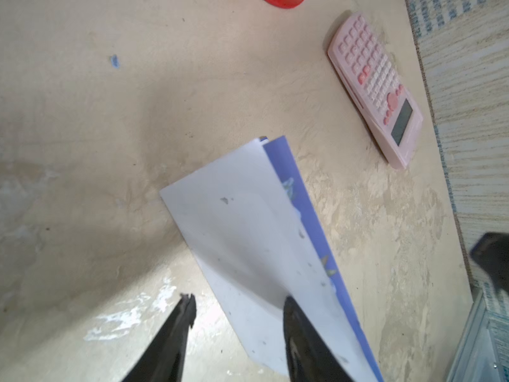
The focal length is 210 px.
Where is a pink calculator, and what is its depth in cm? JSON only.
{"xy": [385, 102], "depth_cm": 22.6}
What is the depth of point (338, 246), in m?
0.20
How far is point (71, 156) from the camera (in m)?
0.10
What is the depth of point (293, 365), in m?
0.08
